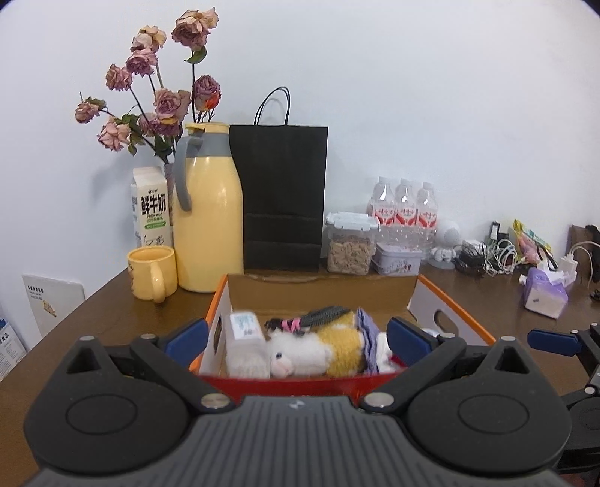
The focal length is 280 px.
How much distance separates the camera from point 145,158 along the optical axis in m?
0.67

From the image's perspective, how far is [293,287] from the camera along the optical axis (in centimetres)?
43.7

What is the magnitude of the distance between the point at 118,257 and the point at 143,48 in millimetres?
618

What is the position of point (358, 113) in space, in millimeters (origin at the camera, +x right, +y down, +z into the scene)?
(155, -353, 649)

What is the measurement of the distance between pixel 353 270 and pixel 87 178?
83.2 cm

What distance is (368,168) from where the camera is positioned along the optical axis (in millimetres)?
693

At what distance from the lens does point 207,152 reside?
0.46 meters

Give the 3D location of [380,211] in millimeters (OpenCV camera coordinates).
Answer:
(208, -98, 685)

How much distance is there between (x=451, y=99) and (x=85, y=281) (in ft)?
4.31

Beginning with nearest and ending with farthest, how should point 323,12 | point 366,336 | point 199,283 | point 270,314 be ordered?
point 366,336 < point 270,314 < point 199,283 < point 323,12

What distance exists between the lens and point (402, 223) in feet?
2.25

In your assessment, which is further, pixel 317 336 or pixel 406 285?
pixel 406 285

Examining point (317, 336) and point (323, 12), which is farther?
point (323, 12)

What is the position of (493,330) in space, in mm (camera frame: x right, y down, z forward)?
(350, 145, 398)

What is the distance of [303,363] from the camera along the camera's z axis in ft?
0.94

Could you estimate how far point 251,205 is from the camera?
0.61 m

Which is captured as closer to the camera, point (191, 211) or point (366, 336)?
point (366, 336)

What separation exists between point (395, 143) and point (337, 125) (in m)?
0.16

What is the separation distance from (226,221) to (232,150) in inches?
7.60

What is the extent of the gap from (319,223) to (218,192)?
0.24 metres

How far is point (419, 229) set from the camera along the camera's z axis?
68.8 centimetres

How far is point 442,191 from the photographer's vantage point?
0.71 metres

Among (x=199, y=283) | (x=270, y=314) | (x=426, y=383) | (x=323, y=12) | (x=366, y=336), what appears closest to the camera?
(x=426, y=383)
